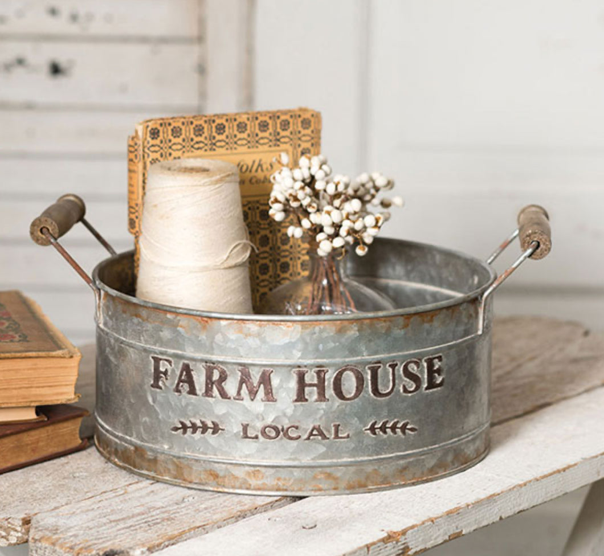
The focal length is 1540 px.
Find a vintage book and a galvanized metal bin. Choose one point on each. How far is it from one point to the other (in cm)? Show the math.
Vintage book: pixel (251, 164), depth ≈ 127.7 cm
Galvanized metal bin: pixel (304, 381), depth ≈ 109.4 cm
Difference in the image plane ≈ 17.4 cm
Depth difference = 127.7 - 109.4 = 18.3 cm
Total distance = √(difference in the image plane² + depth difference²) = √(17.4² + 18.3²) = 25.3 cm
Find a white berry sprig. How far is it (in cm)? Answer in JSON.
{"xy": [330, 203], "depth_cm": 122.0}
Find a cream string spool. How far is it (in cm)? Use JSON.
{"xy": [194, 238], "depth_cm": 117.7}
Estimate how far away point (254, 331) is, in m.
1.084
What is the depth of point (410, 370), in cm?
111.5
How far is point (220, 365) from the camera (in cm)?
109.6
